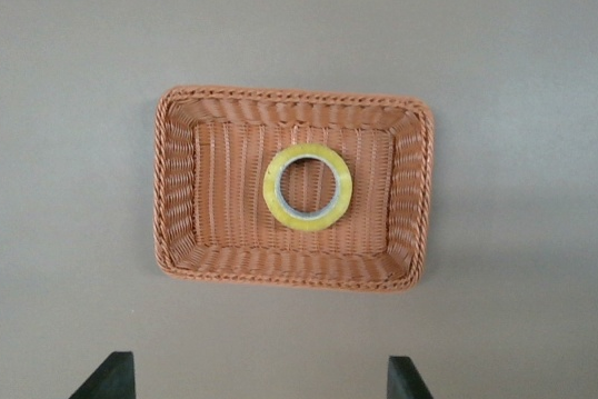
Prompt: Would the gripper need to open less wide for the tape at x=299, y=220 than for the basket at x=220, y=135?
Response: yes

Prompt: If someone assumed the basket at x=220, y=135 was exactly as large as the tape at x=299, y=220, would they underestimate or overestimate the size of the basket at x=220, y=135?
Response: underestimate

